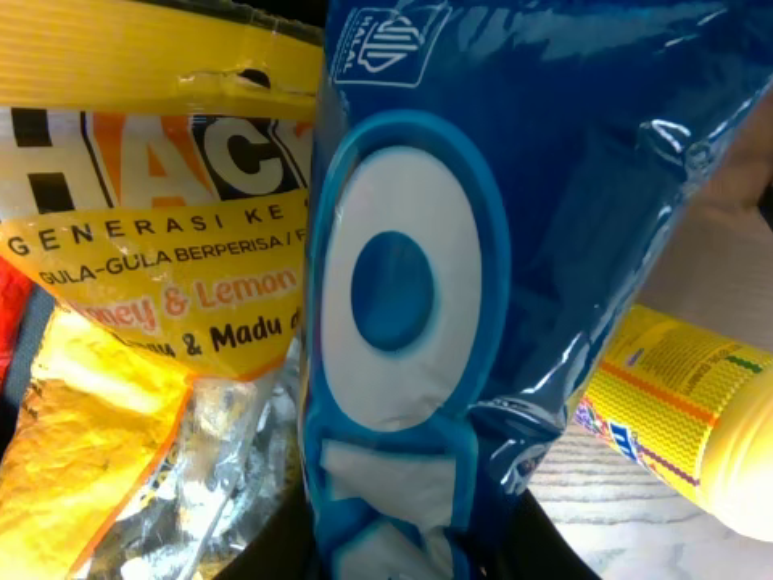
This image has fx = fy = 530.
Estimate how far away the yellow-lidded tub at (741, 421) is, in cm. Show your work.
True span ≈ 5.2 cm
Opposite edges: (686, 496), (764, 352)
Span in pixels = √((764 − 686)² + (496 − 352)²) = 164 px
Depth = focal length × true span / span in pixels = 530 × 5.2 / 164 = 16.8 cm
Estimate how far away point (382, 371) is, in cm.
5.8
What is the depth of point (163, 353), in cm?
9.3
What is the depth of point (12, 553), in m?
0.102
